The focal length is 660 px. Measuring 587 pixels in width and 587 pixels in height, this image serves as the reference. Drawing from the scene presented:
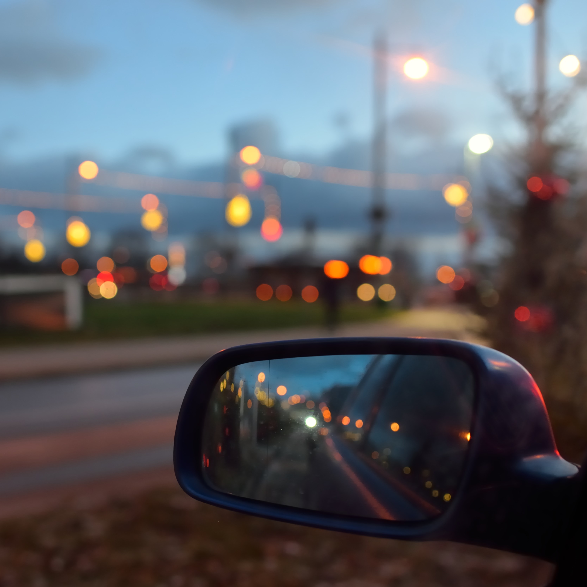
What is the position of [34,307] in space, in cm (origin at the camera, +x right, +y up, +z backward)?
(-892, -47, -2266)

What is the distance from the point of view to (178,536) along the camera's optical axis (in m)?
4.63

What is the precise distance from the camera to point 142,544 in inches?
175

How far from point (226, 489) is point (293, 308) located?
2915cm

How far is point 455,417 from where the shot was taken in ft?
4.88

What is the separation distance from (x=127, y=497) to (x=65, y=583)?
5.55 ft

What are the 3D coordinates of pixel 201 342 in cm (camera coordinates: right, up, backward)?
(-269, -144, -1933)

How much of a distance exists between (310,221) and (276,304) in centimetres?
516

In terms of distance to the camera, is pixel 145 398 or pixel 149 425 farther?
pixel 145 398

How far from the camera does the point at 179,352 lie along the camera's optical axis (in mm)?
17079

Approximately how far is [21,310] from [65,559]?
20.0 metres

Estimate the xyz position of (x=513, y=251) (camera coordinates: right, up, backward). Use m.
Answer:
(1.76, 0.33, -5.24)

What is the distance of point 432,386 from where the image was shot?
162 cm

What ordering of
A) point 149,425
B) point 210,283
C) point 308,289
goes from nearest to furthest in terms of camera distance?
point 149,425 < point 308,289 < point 210,283

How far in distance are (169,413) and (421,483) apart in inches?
360

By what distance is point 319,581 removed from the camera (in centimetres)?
395

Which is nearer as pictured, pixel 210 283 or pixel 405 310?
pixel 405 310

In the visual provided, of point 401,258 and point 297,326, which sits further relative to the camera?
point 401,258

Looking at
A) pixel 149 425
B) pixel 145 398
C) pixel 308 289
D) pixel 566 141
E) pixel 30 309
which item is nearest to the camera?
pixel 566 141

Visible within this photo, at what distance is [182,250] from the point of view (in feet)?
209

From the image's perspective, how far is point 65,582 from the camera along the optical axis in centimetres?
388

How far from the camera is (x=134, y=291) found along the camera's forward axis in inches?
2057

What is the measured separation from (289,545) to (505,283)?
2594 millimetres
